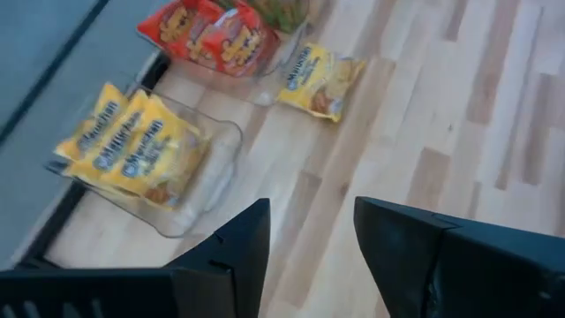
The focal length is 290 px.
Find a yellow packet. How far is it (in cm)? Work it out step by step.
Pixel: (324, 73)
Edge pixels: (293, 69), (347, 91)
Apparent size = √((347 - 293)² + (91 - 69)²) = 58 px
True size ≈ 9.9 cm
Depth = focal length · true size / apparent size = 290 · 9.9 / 58 = 49.5 cm
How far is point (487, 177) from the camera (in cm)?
44.9
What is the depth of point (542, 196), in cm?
43.3
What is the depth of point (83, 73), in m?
1.536
